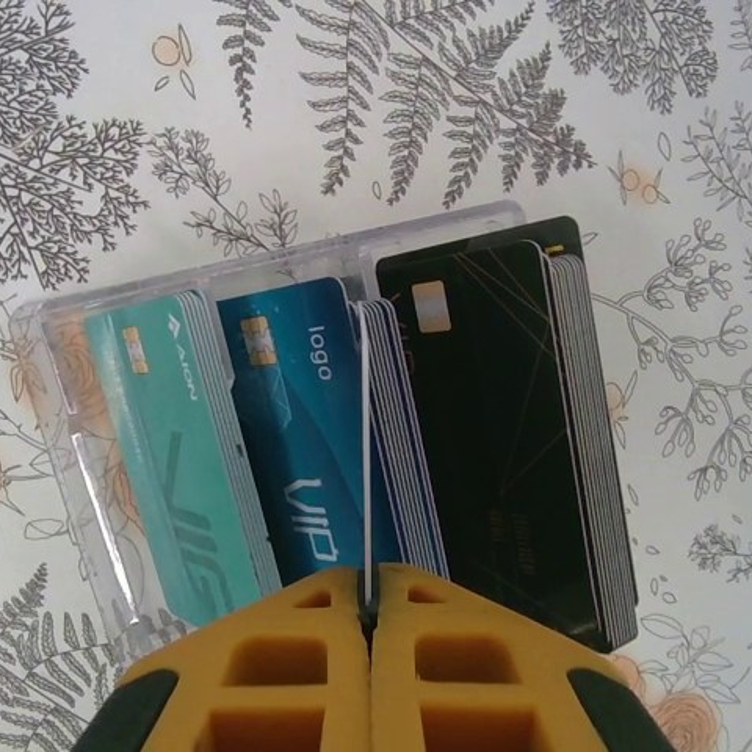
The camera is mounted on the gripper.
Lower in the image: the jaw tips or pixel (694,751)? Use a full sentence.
Pixel (694,751) is lower in the image.

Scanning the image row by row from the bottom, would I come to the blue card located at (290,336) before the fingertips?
No.

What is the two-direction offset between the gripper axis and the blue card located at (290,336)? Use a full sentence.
The in-plane displacement between the gripper axis and the blue card located at (290,336) amounts to 1.7 centimetres left and 2.1 centimetres up.

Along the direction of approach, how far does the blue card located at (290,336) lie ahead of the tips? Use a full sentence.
The forward distance from the fingertips along the approach axis to the blue card located at (290,336) is 5.3 centimetres.

